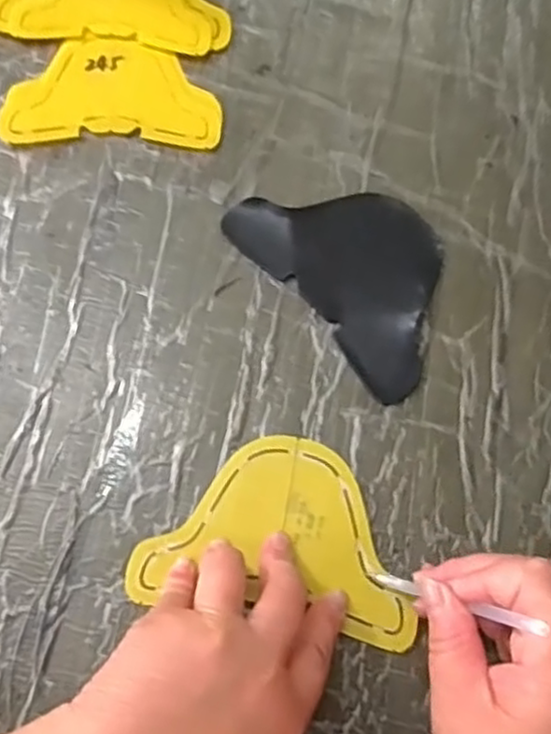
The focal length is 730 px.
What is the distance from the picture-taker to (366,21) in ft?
1.509

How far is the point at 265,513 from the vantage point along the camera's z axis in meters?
0.371

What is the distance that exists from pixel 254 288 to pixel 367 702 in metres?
0.221

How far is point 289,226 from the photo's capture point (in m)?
0.418

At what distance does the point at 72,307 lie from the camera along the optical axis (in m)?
0.398

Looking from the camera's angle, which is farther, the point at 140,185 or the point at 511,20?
the point at 511,20

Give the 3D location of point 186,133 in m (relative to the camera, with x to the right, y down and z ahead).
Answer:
(-0.053, -0.139, 0.430)

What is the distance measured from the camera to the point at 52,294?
399mm

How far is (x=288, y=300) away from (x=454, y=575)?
0.174 m

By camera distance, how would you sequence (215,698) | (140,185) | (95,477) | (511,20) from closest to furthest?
(215,698)
(95,477)
(140,185)
(511,20)

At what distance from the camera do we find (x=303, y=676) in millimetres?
307

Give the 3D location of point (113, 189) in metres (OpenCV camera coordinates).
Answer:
(-0.094, -0.103, 0.420)

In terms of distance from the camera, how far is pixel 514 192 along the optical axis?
43.3 centimetres

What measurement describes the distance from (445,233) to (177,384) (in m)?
0.177

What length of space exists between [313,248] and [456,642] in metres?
0.221

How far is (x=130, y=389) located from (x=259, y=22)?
0.247 metres

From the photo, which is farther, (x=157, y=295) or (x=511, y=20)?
(x=511, y=20)

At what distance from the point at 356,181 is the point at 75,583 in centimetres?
27.2

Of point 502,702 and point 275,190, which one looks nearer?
point 502,702

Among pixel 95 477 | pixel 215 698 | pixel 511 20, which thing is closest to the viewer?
pixel 215 698

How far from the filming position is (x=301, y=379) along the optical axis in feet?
1.299

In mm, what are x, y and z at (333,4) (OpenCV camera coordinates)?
(37, -230, 462)

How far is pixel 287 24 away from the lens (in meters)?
0.456
